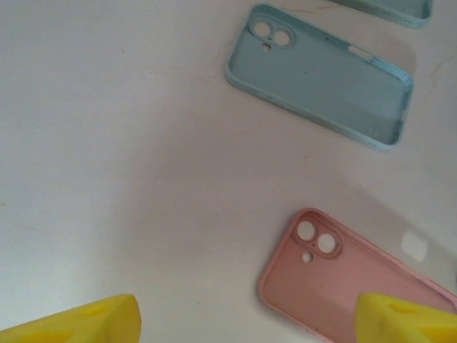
<question>Is the fingertip distance to the pink case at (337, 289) shorter than 6 cm? (yes/no)</question>
<answer>No</answer>
